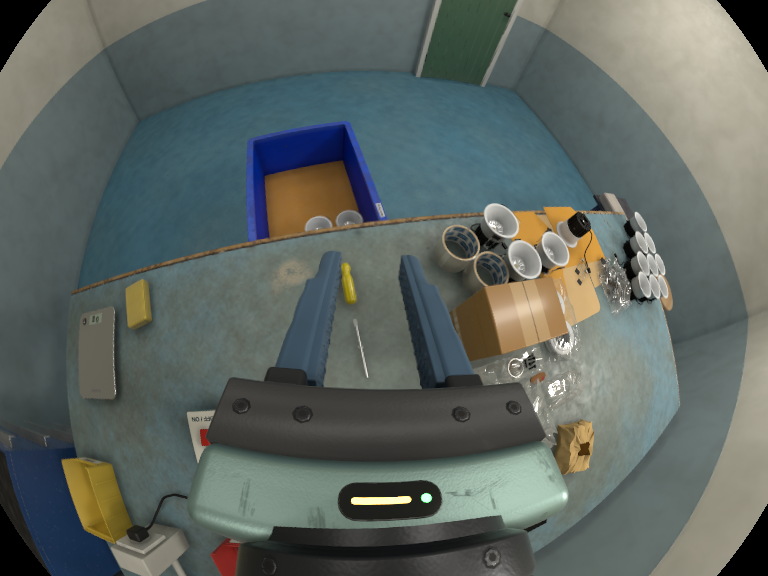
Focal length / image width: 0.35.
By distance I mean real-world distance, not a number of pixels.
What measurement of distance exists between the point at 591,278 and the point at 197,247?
182.7cm

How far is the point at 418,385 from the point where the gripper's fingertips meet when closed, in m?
0.363

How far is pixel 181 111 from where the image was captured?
1682 millimetres

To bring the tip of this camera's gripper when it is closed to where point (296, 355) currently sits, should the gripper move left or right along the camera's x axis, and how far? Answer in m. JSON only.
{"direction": "left", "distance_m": 0.020}

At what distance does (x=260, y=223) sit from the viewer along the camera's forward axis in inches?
30.65

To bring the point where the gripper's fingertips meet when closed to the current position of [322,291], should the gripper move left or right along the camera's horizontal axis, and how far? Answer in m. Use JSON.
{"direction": "left", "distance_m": 0.019}

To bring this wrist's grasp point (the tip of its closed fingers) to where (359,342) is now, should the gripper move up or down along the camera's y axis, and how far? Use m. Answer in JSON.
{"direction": "down", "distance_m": 0.113}

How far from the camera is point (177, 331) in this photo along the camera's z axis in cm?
42.6

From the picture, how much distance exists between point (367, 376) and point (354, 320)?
10.6 cm

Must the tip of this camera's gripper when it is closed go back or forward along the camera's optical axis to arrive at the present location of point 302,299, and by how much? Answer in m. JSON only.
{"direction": "back", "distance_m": 0.057}

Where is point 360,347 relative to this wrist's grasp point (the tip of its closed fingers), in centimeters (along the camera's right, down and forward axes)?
(-3.4, 12.2, 30.2)

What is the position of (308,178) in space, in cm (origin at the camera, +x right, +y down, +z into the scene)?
(-31.1, -45.1, 100.0)

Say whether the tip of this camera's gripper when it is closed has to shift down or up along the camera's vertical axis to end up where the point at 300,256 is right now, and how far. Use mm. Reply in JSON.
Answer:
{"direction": "up", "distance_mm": 49}

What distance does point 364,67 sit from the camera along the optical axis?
2.095m

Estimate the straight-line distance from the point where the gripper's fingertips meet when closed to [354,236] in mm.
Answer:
399

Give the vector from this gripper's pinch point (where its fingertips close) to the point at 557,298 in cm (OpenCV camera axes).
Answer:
(29.5, 3.2, 20.7)

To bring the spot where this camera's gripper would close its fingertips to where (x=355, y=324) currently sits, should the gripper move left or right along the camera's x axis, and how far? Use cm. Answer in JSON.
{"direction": "left", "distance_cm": 4.4}

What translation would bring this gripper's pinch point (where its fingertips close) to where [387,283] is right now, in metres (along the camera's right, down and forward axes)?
(0.015, 0.006, 0.358)

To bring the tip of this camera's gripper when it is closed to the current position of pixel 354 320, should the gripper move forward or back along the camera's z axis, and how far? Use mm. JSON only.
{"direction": "forward", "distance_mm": 320}
